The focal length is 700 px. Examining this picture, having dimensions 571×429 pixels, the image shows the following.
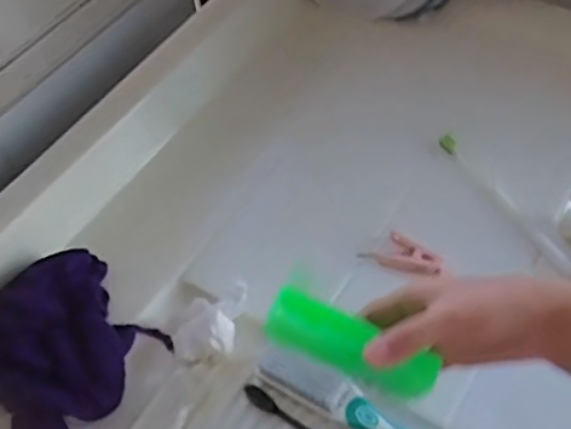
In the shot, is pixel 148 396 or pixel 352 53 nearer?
pixel 148 396

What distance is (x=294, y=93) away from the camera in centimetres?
84.0

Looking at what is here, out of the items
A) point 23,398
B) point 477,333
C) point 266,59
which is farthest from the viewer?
point 266,59

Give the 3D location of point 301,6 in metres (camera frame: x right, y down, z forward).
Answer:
(0.019, -0.245, 0.827)

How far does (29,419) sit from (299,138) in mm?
443

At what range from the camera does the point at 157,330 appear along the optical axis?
0.623 m

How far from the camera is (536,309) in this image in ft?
1.257

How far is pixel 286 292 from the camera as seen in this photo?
0.411 meters

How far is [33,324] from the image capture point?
0.559 metres

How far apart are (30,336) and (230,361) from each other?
160mm

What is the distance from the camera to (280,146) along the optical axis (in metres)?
0.829

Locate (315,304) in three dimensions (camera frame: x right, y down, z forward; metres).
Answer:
(0.017, 0.052, 0.407)

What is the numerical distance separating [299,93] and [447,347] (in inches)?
19.57

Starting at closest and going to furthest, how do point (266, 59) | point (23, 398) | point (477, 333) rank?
point (477, 333)
point (23, 398)
point (266, 59)

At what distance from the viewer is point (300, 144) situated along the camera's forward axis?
2.766 ft

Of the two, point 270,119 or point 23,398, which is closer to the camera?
point 23,398

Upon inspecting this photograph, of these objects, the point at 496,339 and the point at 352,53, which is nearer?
the point at 496,339

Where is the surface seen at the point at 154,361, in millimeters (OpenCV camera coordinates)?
(-110, 124, 591)

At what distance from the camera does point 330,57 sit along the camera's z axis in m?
0.846

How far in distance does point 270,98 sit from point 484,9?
266 mm

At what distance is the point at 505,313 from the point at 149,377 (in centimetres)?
31.9

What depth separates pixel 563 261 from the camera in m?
0.601

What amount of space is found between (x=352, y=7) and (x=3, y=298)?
51.1cm
